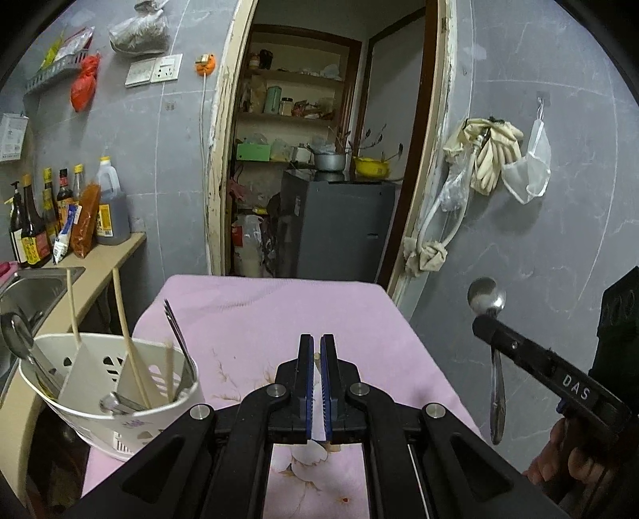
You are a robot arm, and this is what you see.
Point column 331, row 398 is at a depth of 69 mm.
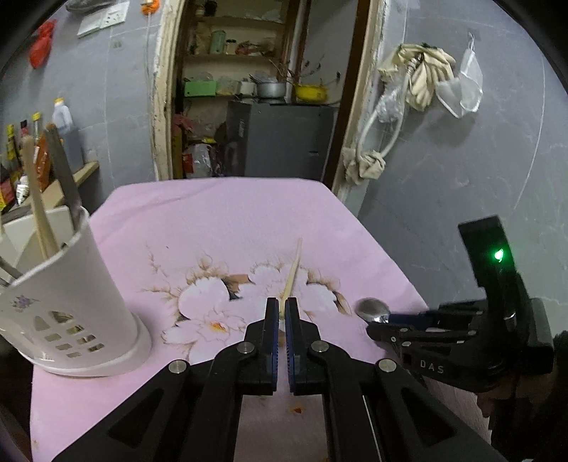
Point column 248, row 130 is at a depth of 946 mm.
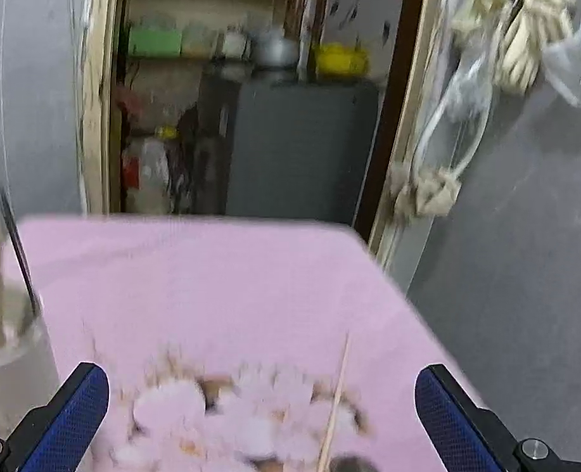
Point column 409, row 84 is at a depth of 864 mm.
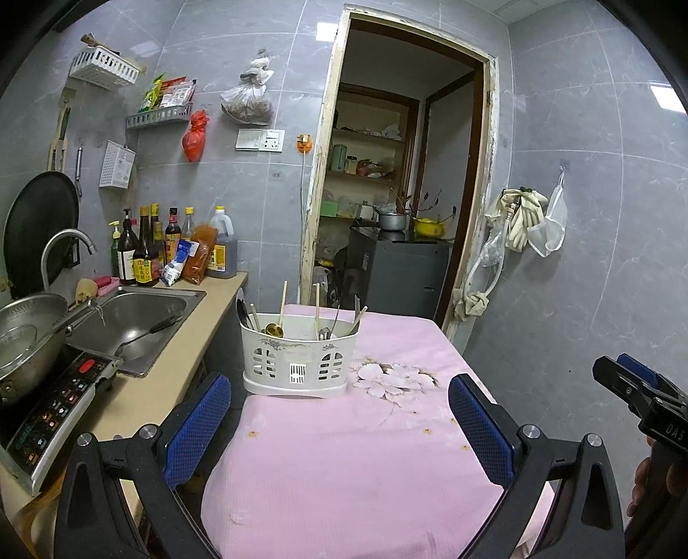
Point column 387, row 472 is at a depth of 305 mm.
